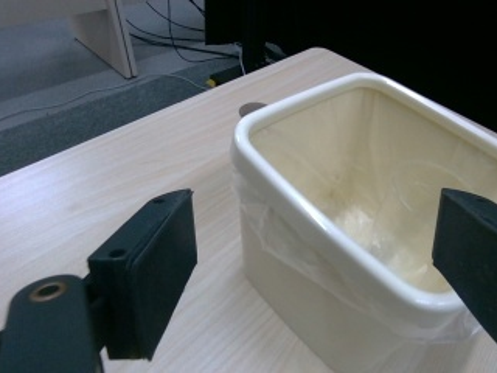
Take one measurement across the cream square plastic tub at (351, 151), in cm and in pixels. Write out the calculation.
Physical span ≈ 20.9 cm
Edge pixels: (300, 337), (424, 99)
Apparent span = √((424 - 300)² + (337 - 99)²) = 268 px
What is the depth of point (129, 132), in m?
0.412
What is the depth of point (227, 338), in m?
0.265
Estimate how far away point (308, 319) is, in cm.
24.0
